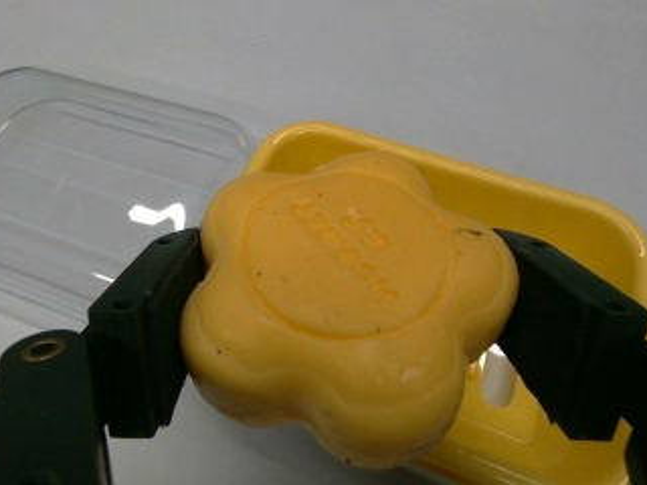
Of pixel (627, 89) and pixel (494, 384), the lower depth value goes to pixel (494, 384).
The estimated depth of pixel (3, 81) from the camera is 9 inches.
The segment joining pixel (494, 384) and pixel (3, 81) has a length of 10 inches.
Of the two, pixel (358, 370) and pixel (457, 174), the one nearest the camera is pixel (358, 370).
distance from pixel (627, 89) to pixel (457, 174) is roughly 5 inches
From the viewpoint of this photo, pixel (27, 298) is 6 inches away.
